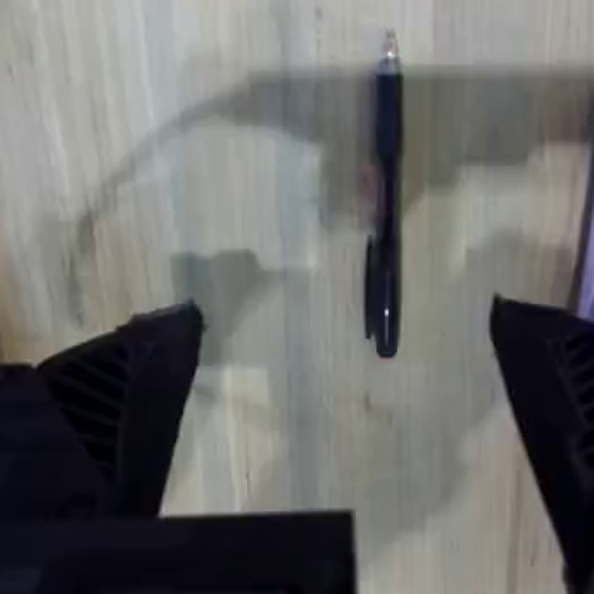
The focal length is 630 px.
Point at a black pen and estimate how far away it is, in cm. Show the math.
Pixel: (382, 249)
Endpoints: (381, 356), (385, 40)
Span in pixels = √((385 − 381)² + (356 − 40)²) = 316 px
Actual span ≈ 14.0 cm
Depth = focal length × actual span / span in pixels = 630 × 14.0 / 316 = 27.9 cm
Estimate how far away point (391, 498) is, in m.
0.33
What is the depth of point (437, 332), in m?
0.30
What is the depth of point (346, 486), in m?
0.33
